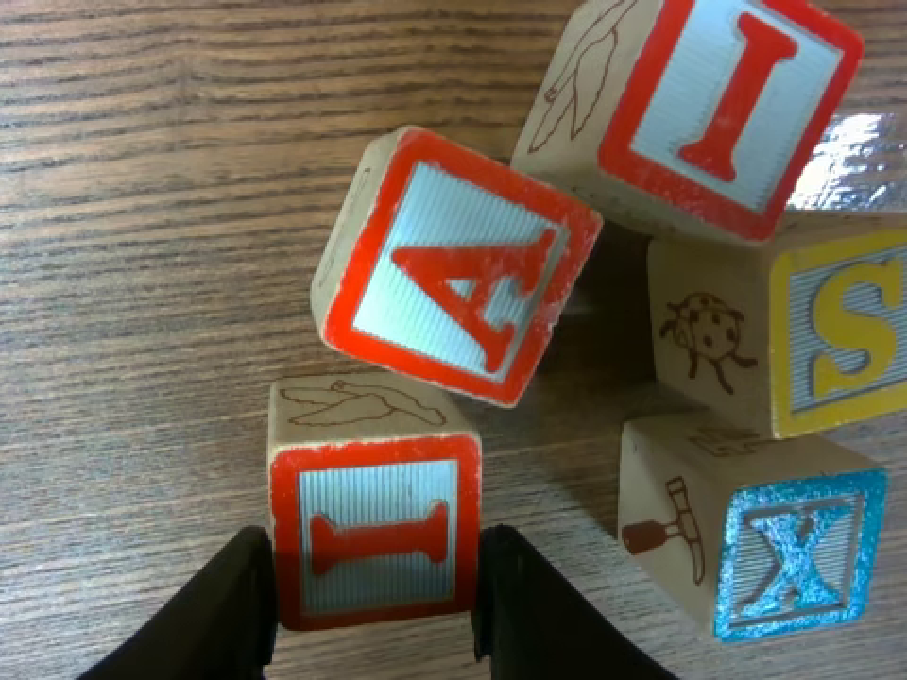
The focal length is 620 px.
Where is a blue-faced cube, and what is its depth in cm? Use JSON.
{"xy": [749, 516], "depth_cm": 9.6}
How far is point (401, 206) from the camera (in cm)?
7.6
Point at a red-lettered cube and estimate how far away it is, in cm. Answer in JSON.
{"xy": [694, 85], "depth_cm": 7.8}
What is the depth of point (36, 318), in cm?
10.1
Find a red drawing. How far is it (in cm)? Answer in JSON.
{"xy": [350, 544], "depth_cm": 8.8}
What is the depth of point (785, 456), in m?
0.102
